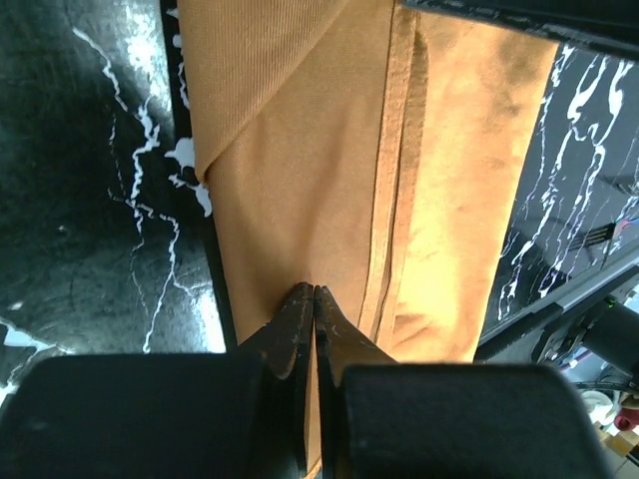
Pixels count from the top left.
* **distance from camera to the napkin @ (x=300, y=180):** 0.135 meters
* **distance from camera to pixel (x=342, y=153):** 0.140 meters
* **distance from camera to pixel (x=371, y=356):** 0.081 meters
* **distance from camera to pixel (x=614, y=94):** 0.236 meters
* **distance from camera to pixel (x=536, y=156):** 0.222 meters
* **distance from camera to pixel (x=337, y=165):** 0.141 meters
